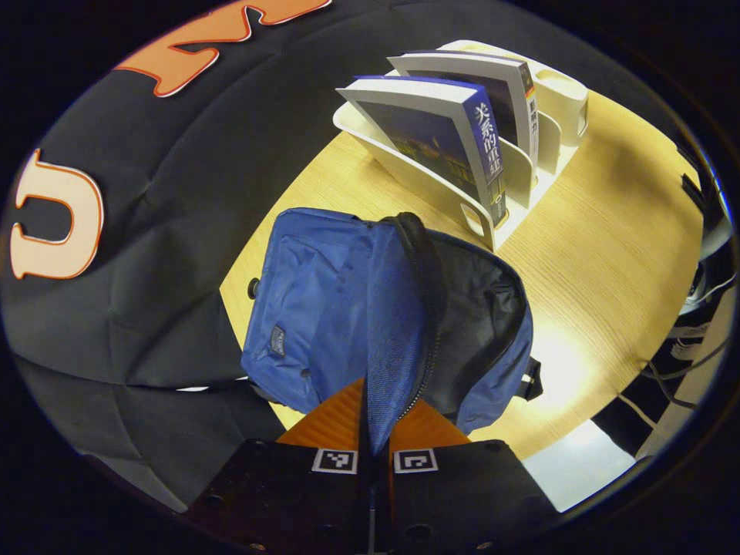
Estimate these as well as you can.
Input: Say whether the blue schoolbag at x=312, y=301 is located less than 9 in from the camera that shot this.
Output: No
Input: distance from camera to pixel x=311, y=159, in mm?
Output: 539 mm
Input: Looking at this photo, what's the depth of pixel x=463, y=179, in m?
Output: 0.257 m
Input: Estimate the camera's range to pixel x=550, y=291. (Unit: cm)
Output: 26.3 cm
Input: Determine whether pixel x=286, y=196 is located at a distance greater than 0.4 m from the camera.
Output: Yes
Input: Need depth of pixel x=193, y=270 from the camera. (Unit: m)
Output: 0.519 m
